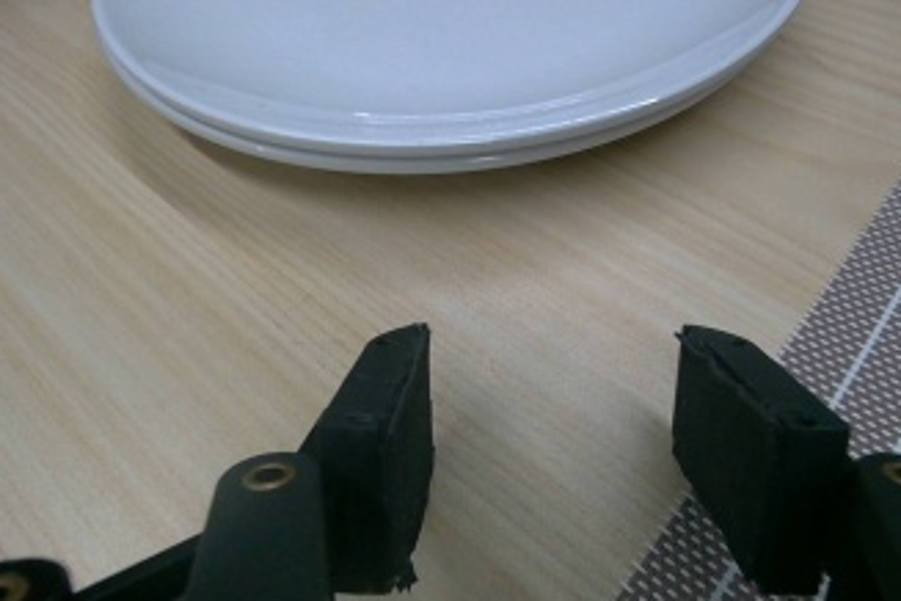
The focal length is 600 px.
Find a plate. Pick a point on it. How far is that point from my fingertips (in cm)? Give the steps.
Where the fingertips would meet: at (550, 365), depth ≈ 11.2 cm
Plate: at (373, 86), depth ≈ 16.4 cm
Ahead = object depth - fingertip depth = 16.4 - 11.2 = 5.2 cm
Right of the fingertips ≈ -4.5 cm
Down from the fingertips ≈ -7.3 cm
Distance = √(ahead² + right² + down²) = √(5.2² + (-4.5)² + (-7.3)²) = 10.0 cm
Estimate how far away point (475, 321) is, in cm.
12.7
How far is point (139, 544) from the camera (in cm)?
10.4
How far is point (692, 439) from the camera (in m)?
0.086
